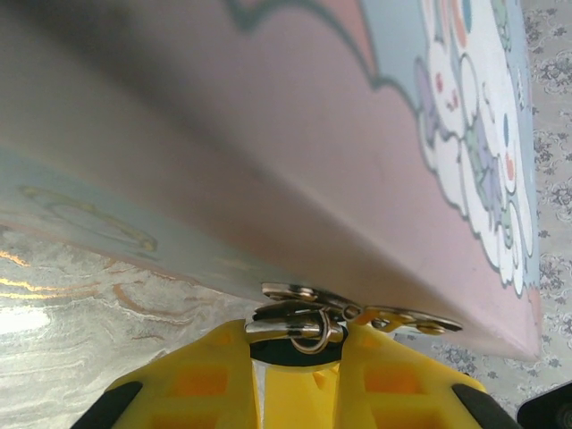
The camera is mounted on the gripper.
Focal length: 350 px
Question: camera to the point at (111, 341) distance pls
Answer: Looks like 0.144 meters.

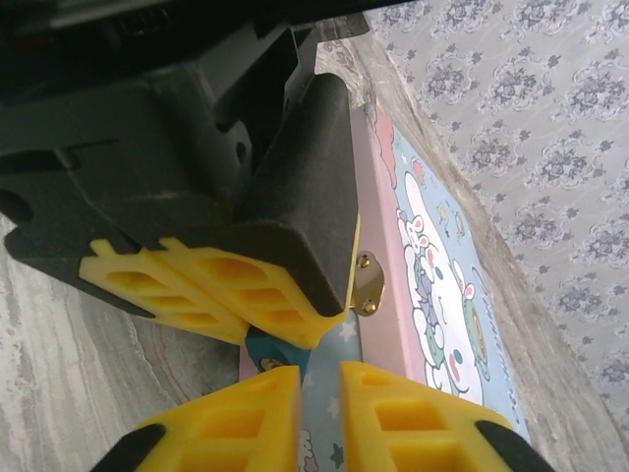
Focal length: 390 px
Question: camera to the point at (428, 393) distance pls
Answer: Looks like 0.074 meters.

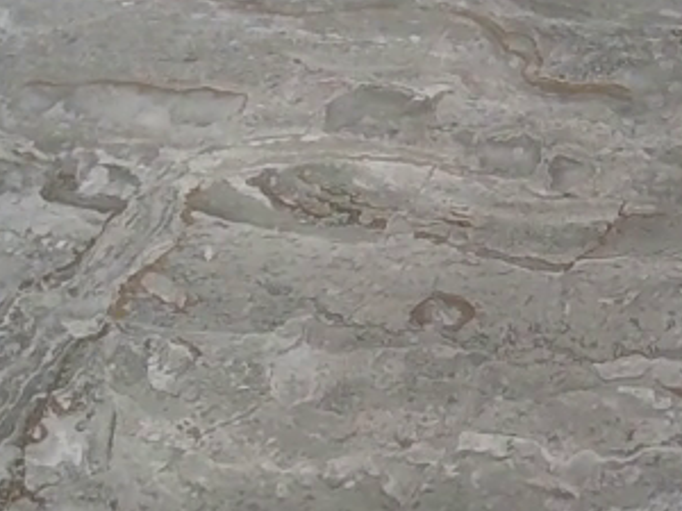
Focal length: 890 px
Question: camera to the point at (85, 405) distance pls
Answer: Looks like 0.200 meters.

